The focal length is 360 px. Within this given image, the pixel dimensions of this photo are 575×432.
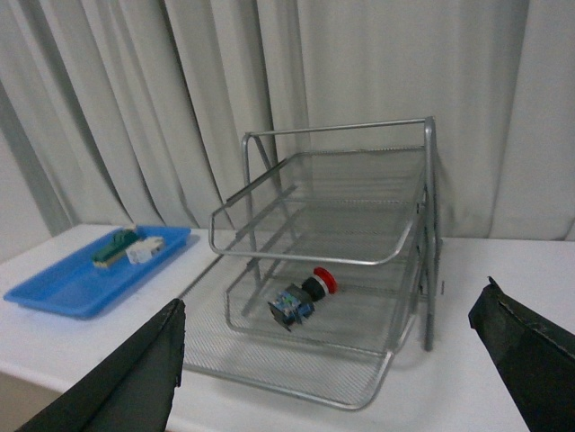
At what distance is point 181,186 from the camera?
34.05 inches

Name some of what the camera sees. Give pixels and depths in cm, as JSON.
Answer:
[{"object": "button", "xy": [305, 297], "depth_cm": 51.1}]

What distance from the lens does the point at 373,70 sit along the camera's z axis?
1.900ft

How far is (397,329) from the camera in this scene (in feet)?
1.169

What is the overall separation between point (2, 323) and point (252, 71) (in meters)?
0.689

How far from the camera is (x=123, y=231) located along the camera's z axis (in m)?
0.905

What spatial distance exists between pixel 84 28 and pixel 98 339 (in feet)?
2.122

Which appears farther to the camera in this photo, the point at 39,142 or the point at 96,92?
the point at 39,142

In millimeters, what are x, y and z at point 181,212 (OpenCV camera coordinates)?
(-266, -19, 898)

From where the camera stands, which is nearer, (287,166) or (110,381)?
(110,381)

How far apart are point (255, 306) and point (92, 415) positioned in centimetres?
53.4

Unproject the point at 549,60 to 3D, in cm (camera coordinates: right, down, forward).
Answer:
(36.3, -22.2, 49.3)

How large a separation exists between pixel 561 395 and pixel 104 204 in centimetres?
108.2

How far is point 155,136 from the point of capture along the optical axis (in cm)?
80.8

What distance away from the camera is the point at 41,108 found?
0.902 m

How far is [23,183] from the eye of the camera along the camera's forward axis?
98.4 cm

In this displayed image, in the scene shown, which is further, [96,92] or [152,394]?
[96,92]

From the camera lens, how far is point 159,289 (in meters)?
0.702
